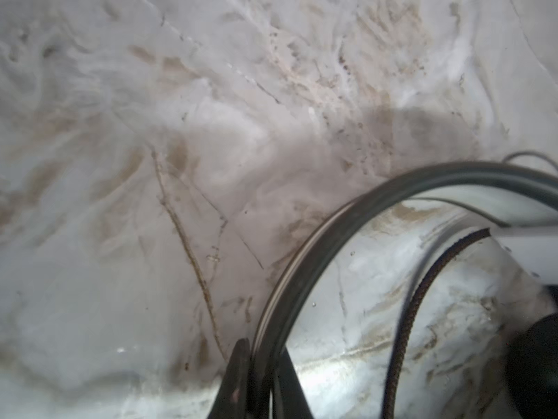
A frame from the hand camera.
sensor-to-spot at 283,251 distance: 107 mm
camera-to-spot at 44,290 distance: 84 mm
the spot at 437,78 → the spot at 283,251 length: 113 mm
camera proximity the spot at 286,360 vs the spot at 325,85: the spot at 286,360
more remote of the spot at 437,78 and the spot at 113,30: the spot at 437,78
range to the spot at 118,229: 91 mm
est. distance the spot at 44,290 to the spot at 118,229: 35 mm
